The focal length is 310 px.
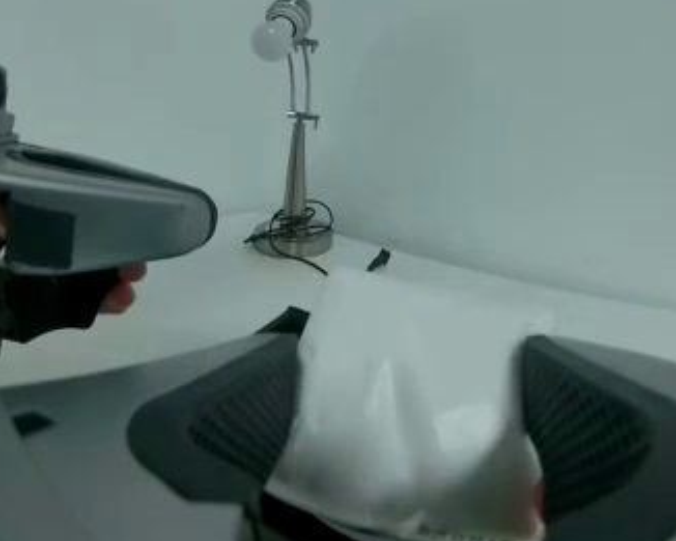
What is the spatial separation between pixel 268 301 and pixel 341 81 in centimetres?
49.0

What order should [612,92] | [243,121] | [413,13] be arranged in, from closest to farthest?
[612,92], [413,13], [243,121]

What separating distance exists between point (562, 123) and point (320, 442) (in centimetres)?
50.6

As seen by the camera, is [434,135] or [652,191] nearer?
[652,191]

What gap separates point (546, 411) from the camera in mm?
74

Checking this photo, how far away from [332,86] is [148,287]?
1.764ft

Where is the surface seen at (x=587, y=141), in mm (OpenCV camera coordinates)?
(370, -174, 342)

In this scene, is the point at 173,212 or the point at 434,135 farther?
the point at 434,135

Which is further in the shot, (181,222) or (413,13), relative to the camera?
(413,13)

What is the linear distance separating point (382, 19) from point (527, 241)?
52.4 centimetres

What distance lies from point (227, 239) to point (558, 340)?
62.8 centimetres

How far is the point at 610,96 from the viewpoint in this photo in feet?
0.97

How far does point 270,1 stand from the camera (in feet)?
2.12

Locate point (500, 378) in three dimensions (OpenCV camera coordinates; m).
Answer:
(0.046, 0.034, 0.086)

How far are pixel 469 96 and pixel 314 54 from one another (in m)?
0.42

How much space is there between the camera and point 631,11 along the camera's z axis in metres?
0.22

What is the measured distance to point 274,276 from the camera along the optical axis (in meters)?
0.50

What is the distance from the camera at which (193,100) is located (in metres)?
0.64

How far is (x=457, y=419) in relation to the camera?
85 millimetres

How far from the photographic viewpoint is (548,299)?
0.41m

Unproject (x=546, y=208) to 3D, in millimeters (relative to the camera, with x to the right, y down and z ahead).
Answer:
(328, -85, 419)

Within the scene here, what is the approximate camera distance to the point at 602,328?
0.33 metres

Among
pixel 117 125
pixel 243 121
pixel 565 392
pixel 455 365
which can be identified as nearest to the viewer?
pixel 565 392
